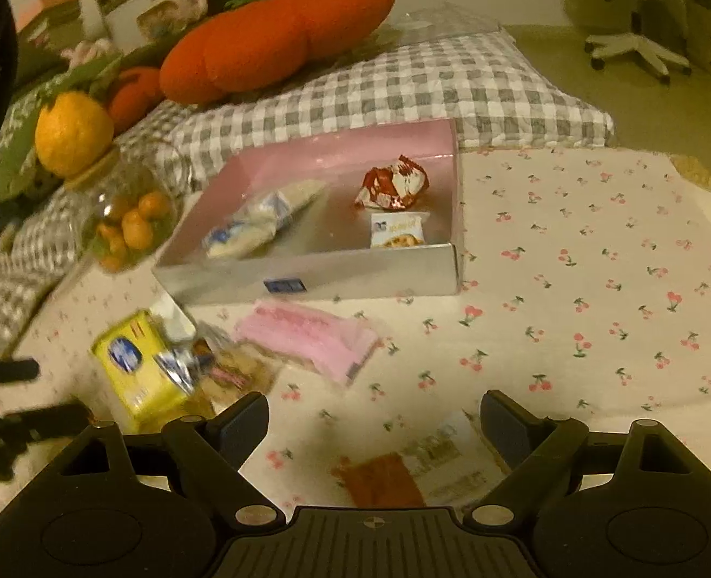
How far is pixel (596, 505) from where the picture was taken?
49 millimetres
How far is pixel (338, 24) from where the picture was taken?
416 millimetres
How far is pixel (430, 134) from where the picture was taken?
381 millimetres
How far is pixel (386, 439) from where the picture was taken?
210 millimetres
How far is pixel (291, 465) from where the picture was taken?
213 millimetres
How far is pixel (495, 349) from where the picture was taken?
233 millimetres
